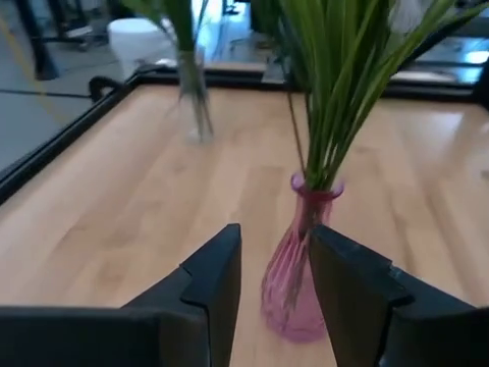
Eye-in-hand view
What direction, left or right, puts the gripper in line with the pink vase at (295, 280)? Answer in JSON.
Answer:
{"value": "right"}
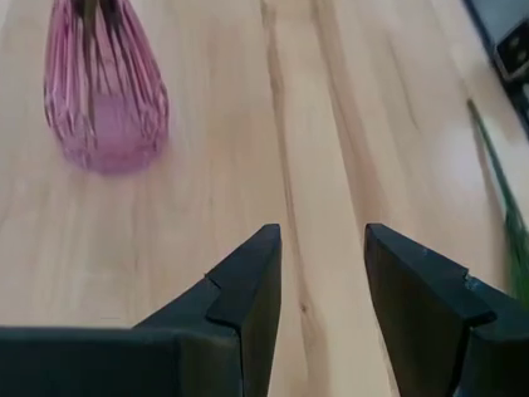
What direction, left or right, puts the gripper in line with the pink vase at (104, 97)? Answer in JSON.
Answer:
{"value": "left"}
